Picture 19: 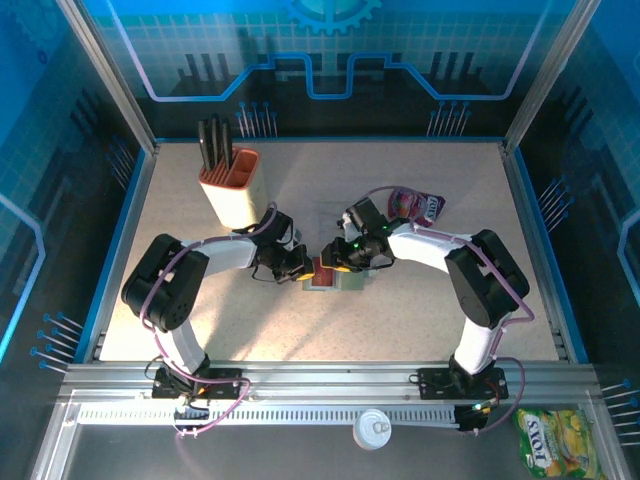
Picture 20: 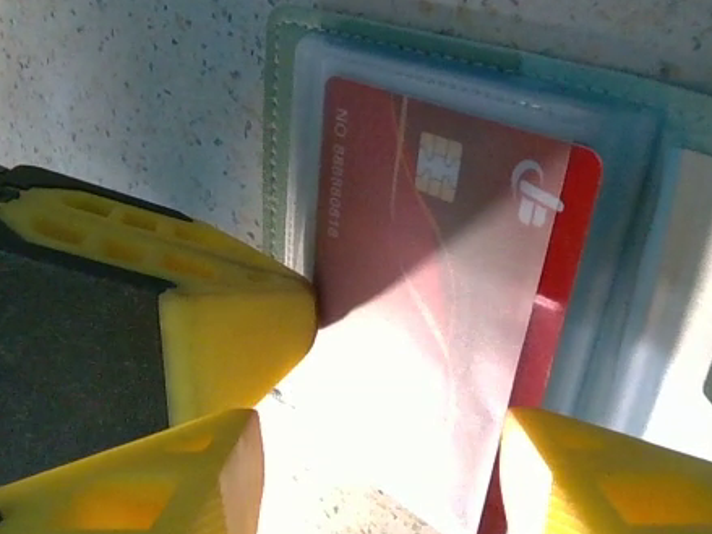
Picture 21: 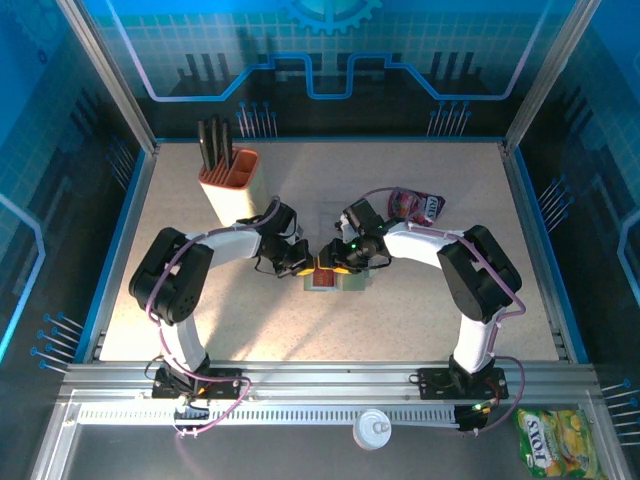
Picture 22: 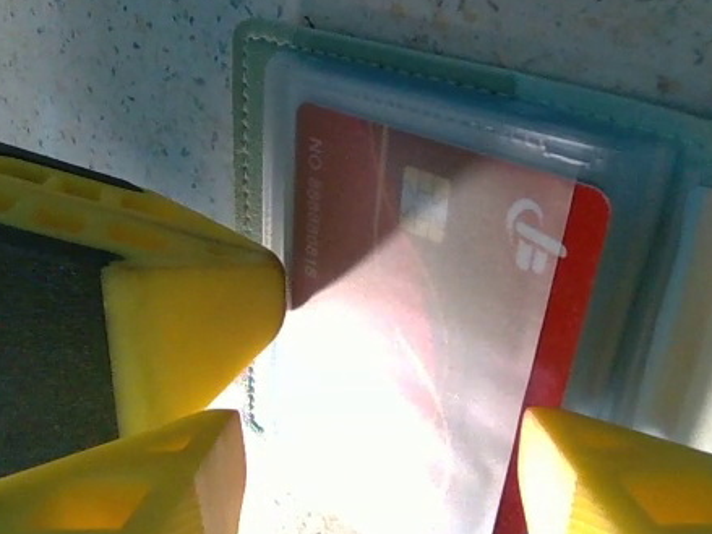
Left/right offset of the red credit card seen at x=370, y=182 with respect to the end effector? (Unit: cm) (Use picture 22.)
left 0.2 cm
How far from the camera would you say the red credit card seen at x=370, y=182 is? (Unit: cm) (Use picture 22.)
approximately 10.6 cm
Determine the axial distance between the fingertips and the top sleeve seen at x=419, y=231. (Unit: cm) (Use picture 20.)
approximately 3.4 cm
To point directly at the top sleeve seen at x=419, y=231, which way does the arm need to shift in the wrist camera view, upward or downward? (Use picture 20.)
up
